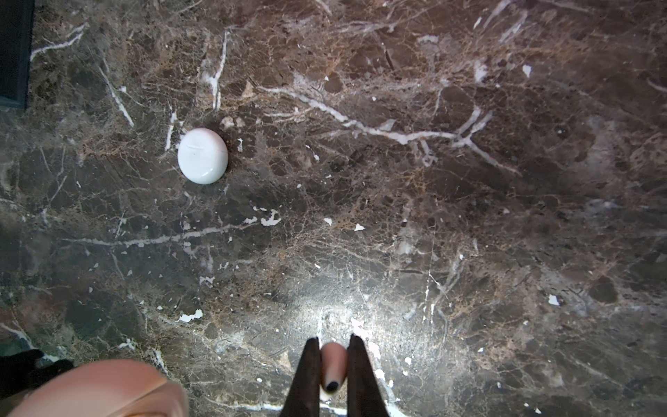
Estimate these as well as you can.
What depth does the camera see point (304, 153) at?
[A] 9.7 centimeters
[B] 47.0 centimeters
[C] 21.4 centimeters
C
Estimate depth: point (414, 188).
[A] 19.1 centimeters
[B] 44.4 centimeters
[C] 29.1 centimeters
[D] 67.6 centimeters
A
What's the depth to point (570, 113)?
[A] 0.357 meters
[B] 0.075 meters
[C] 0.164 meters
C
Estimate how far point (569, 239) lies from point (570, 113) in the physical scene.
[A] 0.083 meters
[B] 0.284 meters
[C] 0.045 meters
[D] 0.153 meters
A
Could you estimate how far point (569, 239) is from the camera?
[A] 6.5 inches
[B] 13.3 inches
A
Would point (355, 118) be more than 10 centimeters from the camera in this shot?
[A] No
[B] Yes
B
